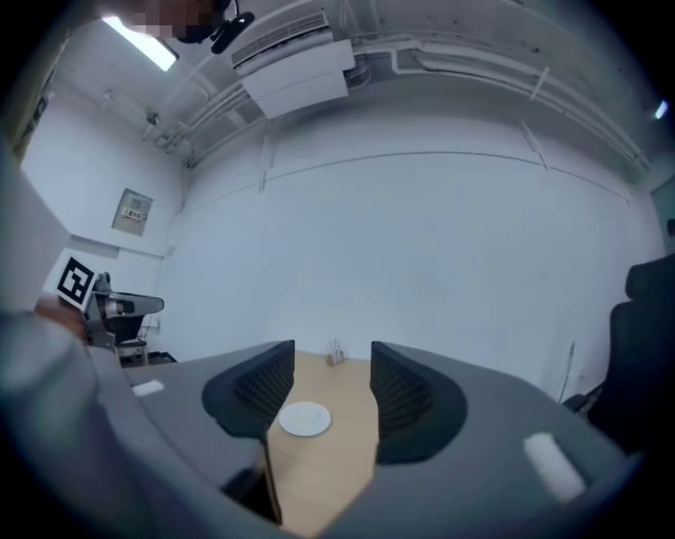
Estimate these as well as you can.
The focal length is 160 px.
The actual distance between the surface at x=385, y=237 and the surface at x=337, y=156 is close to 77.5 centimeters.
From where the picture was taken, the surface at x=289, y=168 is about 120.6 centimeters away.
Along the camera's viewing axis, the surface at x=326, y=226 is 102.6 centimeters out.
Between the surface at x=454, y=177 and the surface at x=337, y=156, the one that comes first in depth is the surface at x=454, y=177.
